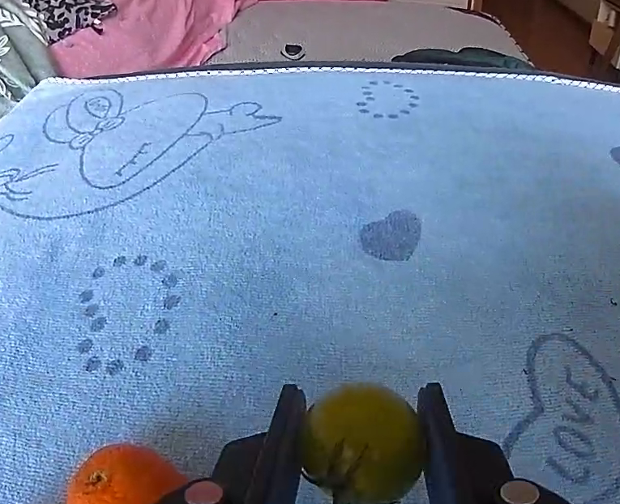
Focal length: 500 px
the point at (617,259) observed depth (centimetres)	22.4
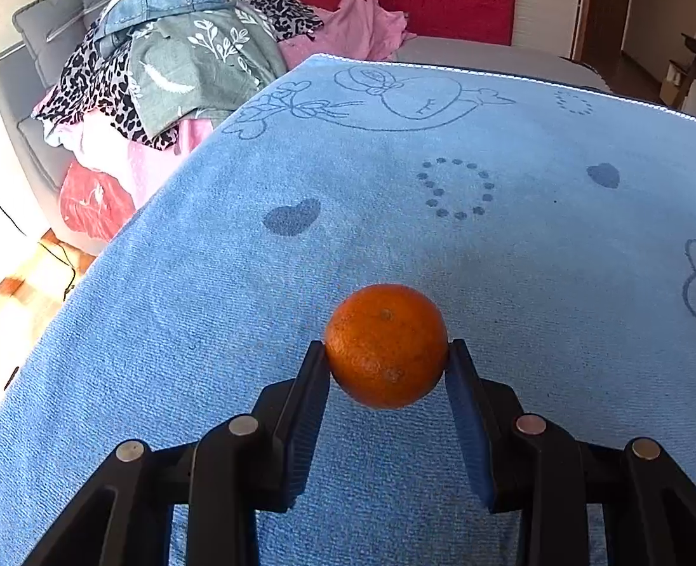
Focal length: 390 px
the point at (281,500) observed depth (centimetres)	7.0
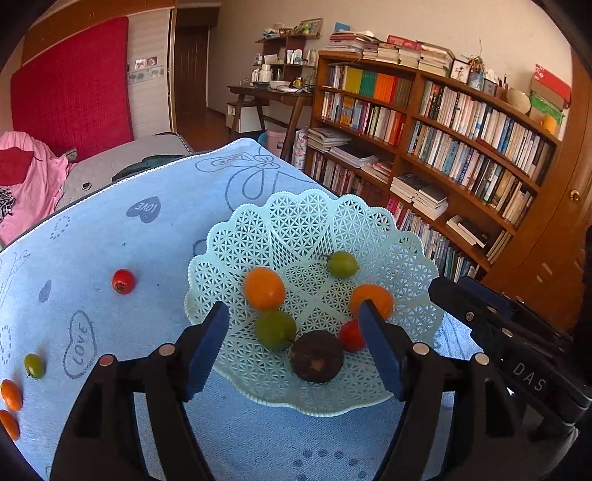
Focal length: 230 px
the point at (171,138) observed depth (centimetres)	154.5
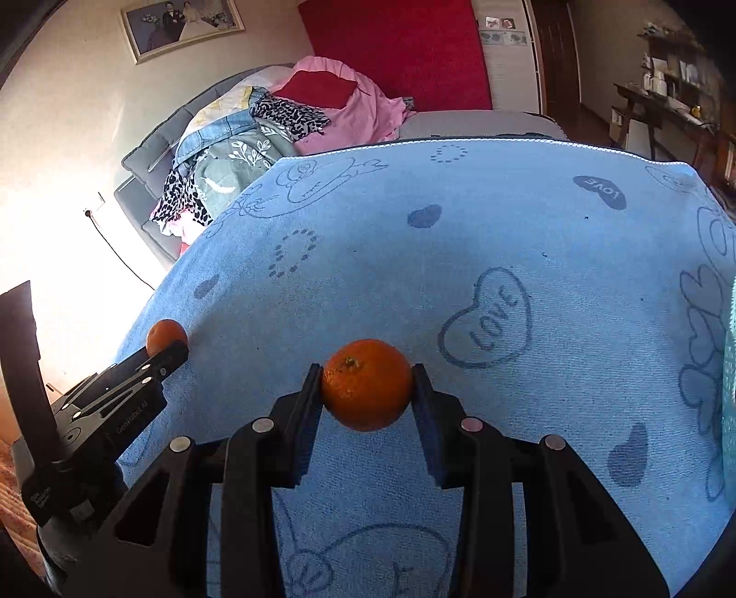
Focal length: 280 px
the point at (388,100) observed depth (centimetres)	163.7
